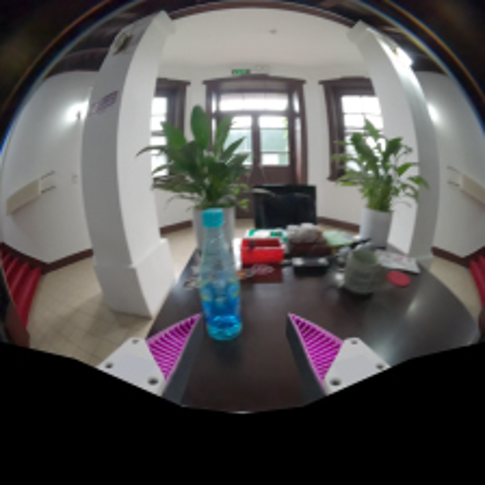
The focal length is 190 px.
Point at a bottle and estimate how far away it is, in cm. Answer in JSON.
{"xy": [219, 278], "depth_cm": 27.8}
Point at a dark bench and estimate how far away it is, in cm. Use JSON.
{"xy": [260, 347], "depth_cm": 31.3}
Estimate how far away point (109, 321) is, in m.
1.28
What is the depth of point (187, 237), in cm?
322.7
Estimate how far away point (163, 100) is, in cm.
259.9
